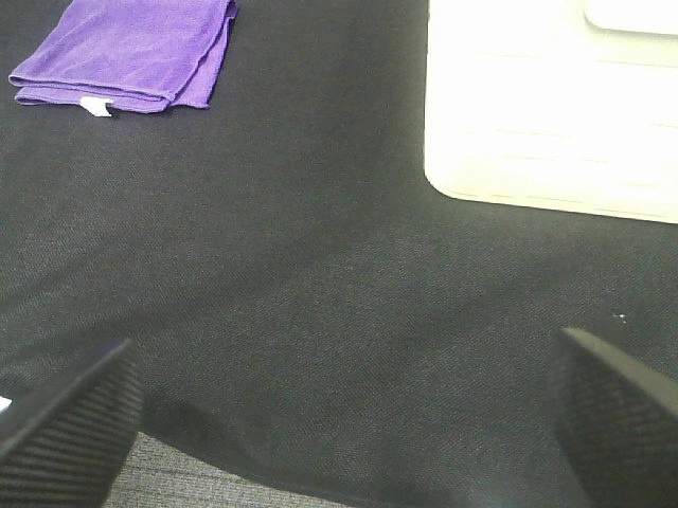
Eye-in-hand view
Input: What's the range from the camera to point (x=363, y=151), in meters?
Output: 0.455 m
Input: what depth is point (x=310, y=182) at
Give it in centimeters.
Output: 43.7 cm
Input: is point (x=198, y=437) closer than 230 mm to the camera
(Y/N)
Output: N
